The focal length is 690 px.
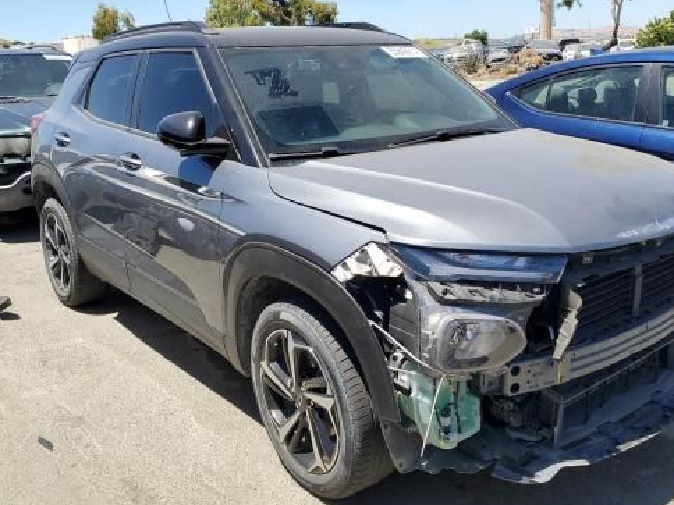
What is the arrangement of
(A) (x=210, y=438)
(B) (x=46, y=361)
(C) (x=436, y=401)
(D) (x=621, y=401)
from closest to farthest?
(C) (x=436, y=401)
(D) (x=621, y=401)
(A) (x=210, y=438)
(B) (x=46, y=361)

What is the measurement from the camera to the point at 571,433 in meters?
2.51

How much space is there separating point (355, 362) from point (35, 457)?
1778 millimetres

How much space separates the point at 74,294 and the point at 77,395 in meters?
1.32

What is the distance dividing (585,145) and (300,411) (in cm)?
187

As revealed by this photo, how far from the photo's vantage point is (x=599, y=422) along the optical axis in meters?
2.59

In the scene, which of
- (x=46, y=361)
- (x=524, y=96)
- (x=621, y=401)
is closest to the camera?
(x=621, y=401)

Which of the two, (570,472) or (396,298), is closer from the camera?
(396,298)

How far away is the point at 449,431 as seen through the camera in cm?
230

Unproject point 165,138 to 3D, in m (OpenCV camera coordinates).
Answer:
(-0.76, -0.51, 3.10)

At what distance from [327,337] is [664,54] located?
3.66 m

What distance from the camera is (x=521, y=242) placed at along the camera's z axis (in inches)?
88.5

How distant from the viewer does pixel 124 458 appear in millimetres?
3320

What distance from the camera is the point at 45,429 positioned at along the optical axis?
360cm

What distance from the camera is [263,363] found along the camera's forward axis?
301cm

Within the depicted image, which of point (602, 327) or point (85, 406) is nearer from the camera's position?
point (602, 327)

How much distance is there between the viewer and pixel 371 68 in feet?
12.0

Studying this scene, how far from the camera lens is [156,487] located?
309 centimetres

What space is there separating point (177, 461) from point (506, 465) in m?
1.60

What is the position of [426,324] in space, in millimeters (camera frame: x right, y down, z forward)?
(285, 229, 2191)

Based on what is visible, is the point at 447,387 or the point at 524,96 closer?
the point at 447,387

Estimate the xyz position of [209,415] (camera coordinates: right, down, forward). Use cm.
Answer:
(-66, 84, 365)

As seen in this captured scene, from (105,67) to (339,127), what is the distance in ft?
6.99
